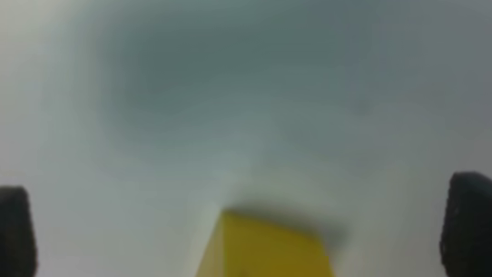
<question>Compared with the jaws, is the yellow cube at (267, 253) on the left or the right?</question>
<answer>Right.</answer>
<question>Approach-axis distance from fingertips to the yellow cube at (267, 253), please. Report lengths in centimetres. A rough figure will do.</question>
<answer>Roughly 6 cm.</answer>
